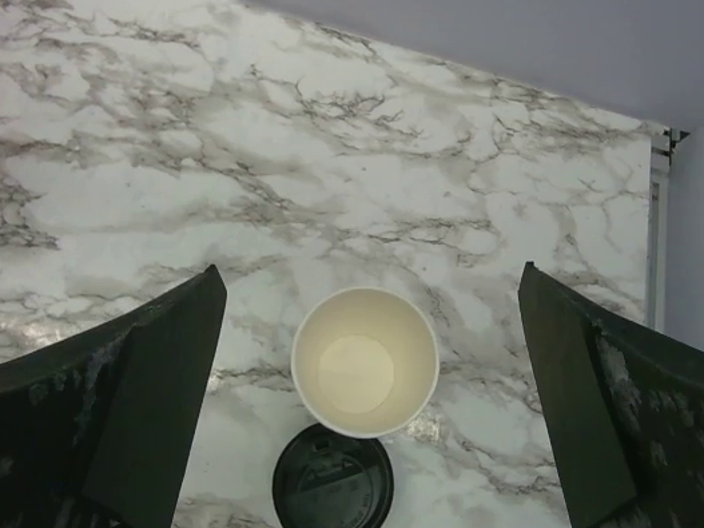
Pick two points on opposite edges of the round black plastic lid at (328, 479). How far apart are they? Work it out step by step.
Real size: about 9.2 cm
Edges: (273, 479), (392, 479)
Apparent size = 392 - 273 = 119 px
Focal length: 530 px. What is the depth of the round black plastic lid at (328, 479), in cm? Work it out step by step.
Distance from the camera = focal length * real size / apparent size = 530 * 9.2 / 119 = 41.0 cm
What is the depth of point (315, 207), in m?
0.52
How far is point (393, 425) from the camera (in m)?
0.30
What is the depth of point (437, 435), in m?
0.45
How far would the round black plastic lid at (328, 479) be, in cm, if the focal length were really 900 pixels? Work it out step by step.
Distance from the camera = focal length * real size / apparent size = 900 * 9.2 / 119 = 69.6 cm
